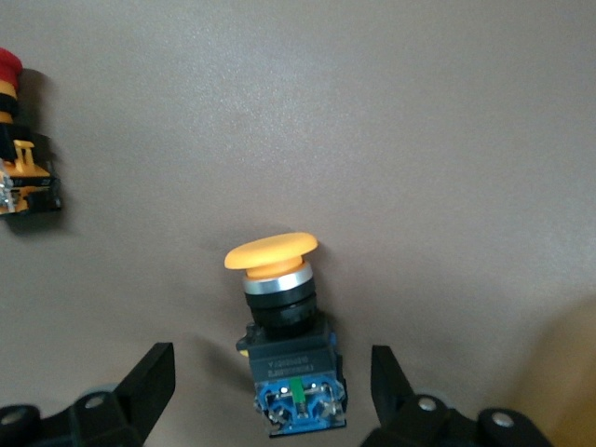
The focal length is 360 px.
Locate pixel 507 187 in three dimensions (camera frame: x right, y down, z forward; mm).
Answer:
(93, -17, 160)

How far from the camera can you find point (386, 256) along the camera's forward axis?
16.7 cm

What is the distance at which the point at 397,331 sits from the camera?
16.9cm

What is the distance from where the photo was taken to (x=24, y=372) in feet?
0.614

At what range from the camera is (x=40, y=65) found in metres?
0.175

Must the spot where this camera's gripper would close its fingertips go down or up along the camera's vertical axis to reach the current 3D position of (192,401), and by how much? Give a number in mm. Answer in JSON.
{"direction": "down", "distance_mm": 29}

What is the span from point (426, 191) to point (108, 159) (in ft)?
0.502

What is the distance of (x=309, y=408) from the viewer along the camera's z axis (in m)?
0.140

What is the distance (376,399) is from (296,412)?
32 mm

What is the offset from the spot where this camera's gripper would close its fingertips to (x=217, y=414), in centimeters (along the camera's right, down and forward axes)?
(-3.1, 3.5, 1.6)

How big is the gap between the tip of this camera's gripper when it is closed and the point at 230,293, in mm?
37

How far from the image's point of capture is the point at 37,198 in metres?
0.160

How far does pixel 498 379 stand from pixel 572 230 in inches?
2.96

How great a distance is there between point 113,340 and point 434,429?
15.7 centimetres

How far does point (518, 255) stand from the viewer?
0.530ft

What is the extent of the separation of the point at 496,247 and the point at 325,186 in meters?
0.082

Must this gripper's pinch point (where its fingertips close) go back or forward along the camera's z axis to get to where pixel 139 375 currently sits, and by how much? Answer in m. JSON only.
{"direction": "back", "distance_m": 0.041}

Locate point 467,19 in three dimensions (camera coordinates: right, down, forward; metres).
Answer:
(0.074, -0.091, 0.158)

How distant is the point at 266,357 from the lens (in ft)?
0.463

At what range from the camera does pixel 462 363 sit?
16.7 centimetres

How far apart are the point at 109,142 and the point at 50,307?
9.1 cm

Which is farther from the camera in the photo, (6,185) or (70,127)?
(70,127)

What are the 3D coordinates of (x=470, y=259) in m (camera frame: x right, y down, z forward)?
(0.078, 0.016, 0.164)
